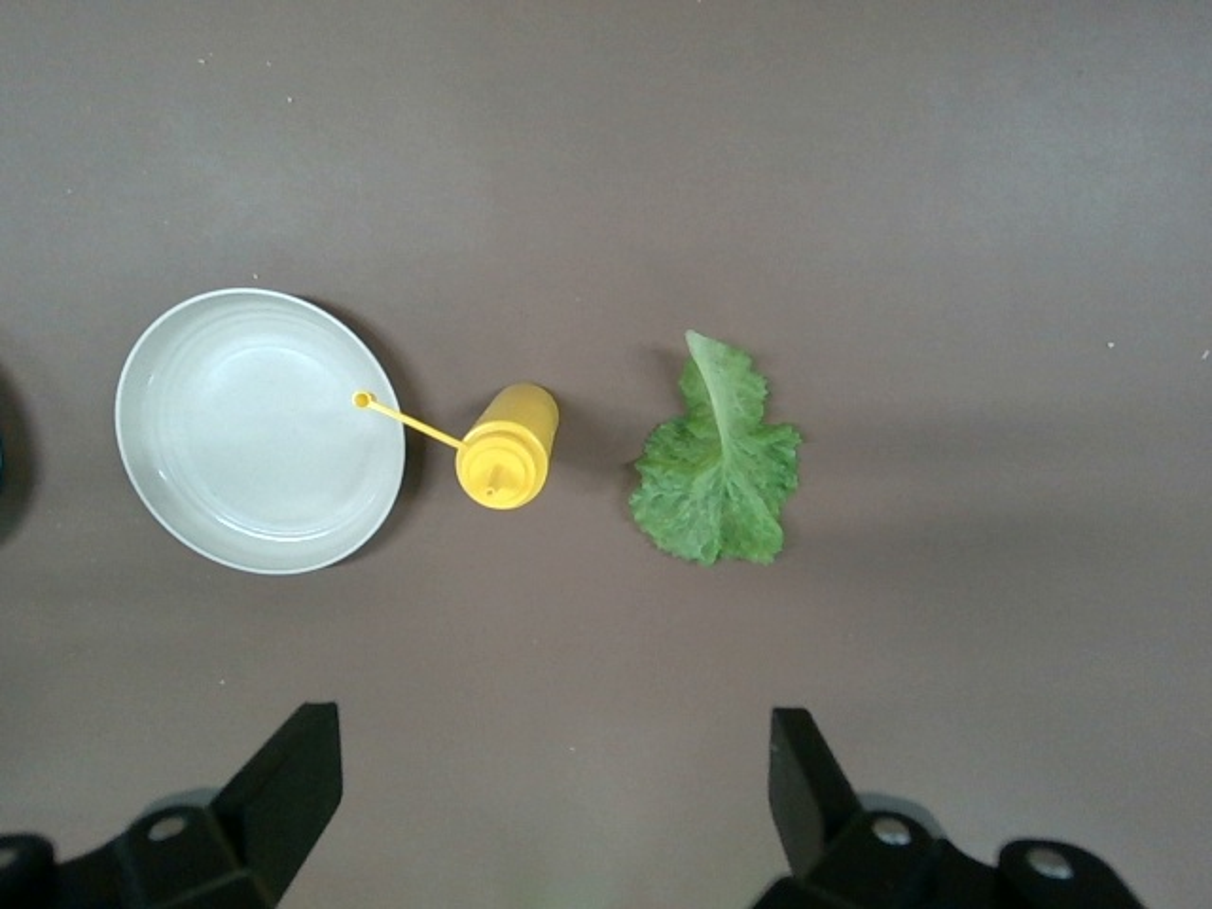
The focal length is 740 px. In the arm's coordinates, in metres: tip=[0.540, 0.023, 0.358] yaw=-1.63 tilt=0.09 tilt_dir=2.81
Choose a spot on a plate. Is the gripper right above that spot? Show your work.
Plate: pixel (254, 459)
Where the gripper would land: (603, 437)
Offset right in the image ≈ -0.247 m
Offset up in the image ≈ -0.014 m
Image right, in the arm's axes = (cos(yaw), sin(yaw)) = (cos(-1.63), sin(-1.63)) = (-0.059, -0.998)
Image up, in the arm's axes = (-sin(yaw), cos(yaw)) = (0.998, -0.059)
Move = offset right * image right + offset up * image up = -0.247 * (-0.059, -0.998) + (-0.014) * (0.998, -0.059) = (0.001, 0.247) m
New position = tip + move = (0.540, 0.023) + (0.001, 0.247) = (0.541, 0.270) m
Length of the move = sqrt(0.001^2 + 0.247^2) = 0.247 m
Lined up (within 0.02 m)? 0.247 >= 0.02, so no
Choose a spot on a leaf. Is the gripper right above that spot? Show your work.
Leaf: pixel (716, 468)
Where the gripper would land: (603, 437)
Offset right in the image ≈ 0.077 m
Offset up in the image ≈ -0.017 m
Image right, in the arm's axes = (cos(yaw), sin(yaw)) = (cos(-1.63), sin(-1.63)) = (-0.059, -0.998)
Image up, in the arm's axes = (-sin(yaw), cos(yaw)) = (0.998, -0.059)
Move = offset right * image right + offset up * image up = 0.077 * (-0.059, -0.998) + (-0.017) * (0.998, -0.059) = (-0.022, -0.076) m
New position = tip + move = (0.540, 0.023) + (-0.022, -0.076) = (0.518, -0.053) m
Length of the move = sqrt((-0.022)^2 + (-0.076)^2) = 0.079 m
Lined up (within 0.02 m)? 0.079 >= 0.02, so no
